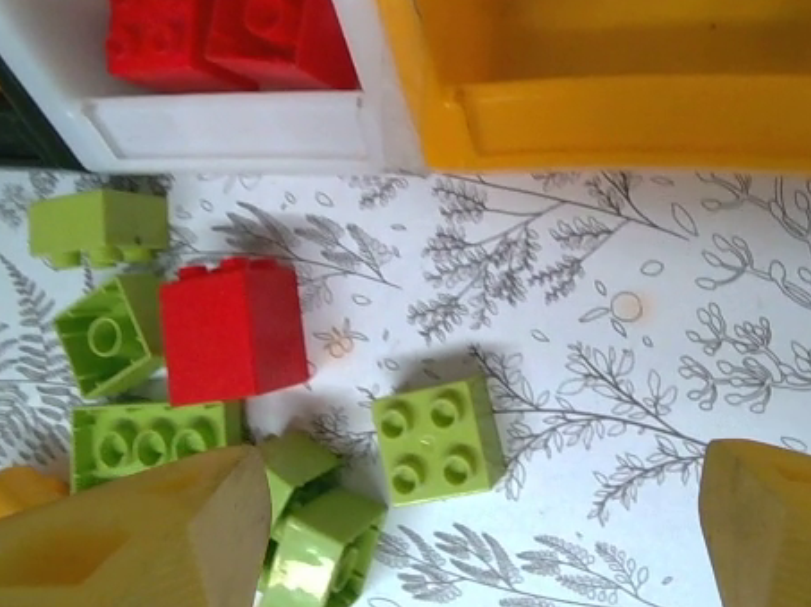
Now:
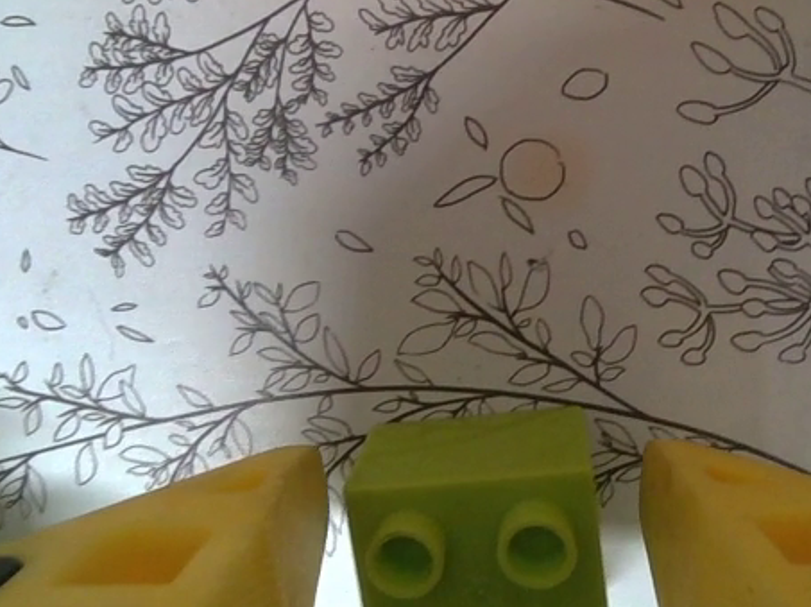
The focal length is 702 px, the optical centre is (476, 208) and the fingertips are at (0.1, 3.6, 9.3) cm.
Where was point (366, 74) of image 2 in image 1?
[551, 258]
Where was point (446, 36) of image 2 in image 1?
[588, 243]
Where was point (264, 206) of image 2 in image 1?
[499, 316]
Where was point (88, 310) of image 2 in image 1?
[411, 361]
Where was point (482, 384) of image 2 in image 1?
[598, 411]
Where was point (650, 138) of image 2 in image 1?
[683, 294]
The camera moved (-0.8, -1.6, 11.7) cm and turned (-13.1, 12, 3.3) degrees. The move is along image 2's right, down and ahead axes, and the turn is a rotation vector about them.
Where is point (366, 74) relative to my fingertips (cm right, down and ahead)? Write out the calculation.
In image 1: (551, 258)
Lens distortion: small, but there's too little parallax to triangulate reliably
Estimated depth ≈ 9.8 cm
Right of the camera = (x − centre x) × depth ÷ focal length = (366 − 476) × 9.8 ÷ 702 = -1.5 cm
Down from the camera = (y − centre y) × depth ÷ focal length = (74 − 208) × 9.8 ÷ 702 = -1.9 cm
From the fingertips = (right, down, depth) − fingertips = (-1.5, -1.9, 9.8) − (0.1, 3.6, 9.3) = (-1.6, -5.5, 0.5) cm
Between the fingers? no
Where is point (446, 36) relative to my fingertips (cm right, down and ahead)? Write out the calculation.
In image 1: (588, 243)
Lens distortion: small
With the camera's turn undone = (588, 243) rotated by (13.1, -12, -3.3) degrees = (437, 79)
Shift in y = 79 − 36 = 43 px
Pixels from centre = 79 − 208 = -129 px
Depth = (focal length × move down − pixels from centre × move ahead) ÷ shift = (702 × (-1.6) − (-129) × 11.7) ÷ 43 = (-1123.2 − (-1509.3)) ÷ 43 = 386.1 ÷ 43 = 9.0 cm
Right of the camera = (x − centre x) × depth ÷ focal length = (446 − 476) × 9.0 ÷ 702 = -0.4 cm
Down from the camera = (y − centre y) × depth ÷ focal length = (36 − 208) × 9.0 ÷ 702 = -2.2 cm
From the fingertips = (right, down, depth) − fingertips = (-0.4, -2.2, 9.0) − (0.1, 3.6, 9.3) = (-0.5, -5.8, -0.3) cm
Between the fingers? no
